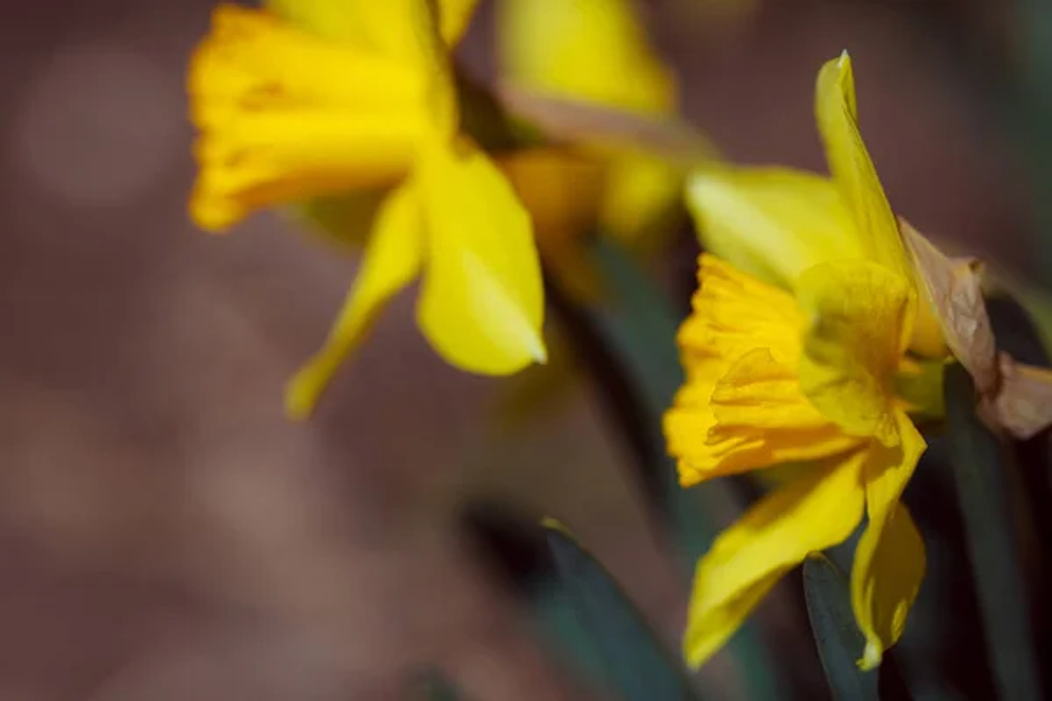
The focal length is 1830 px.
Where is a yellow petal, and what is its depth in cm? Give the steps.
Pixel: (888, 547)
Edges: (874, 666), (900, 412)
Span in the image = sqrt((900 - 874)**2 + (666 - 412)**2) = 255 px
True span ~ 3.3 cm
Depth = focal length * true span / span in the image = 1830 * 3.3 / 255 = 23.7 cm
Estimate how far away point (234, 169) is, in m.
0.30
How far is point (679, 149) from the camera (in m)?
0.29
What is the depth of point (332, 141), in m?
0.30
